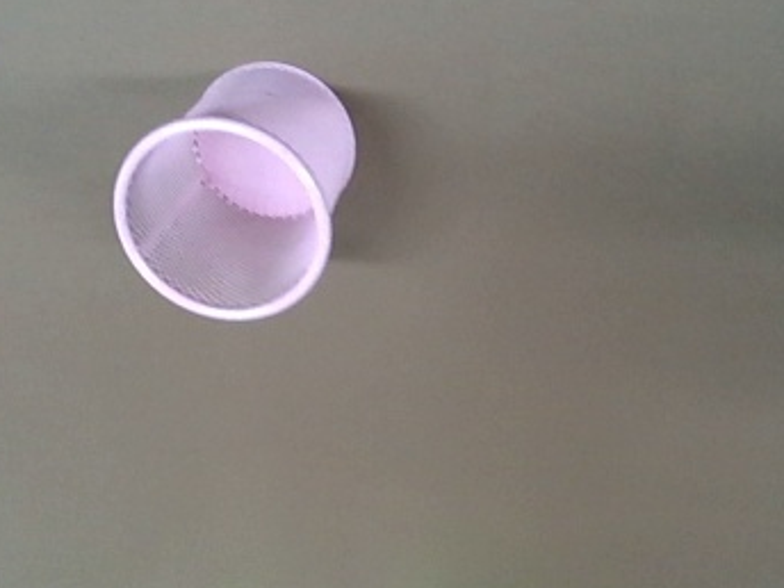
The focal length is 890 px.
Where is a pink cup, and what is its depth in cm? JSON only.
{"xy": [229, 190], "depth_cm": 45.3}
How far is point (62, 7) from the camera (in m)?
0.420
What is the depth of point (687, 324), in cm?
46.6
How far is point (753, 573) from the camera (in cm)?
54.9
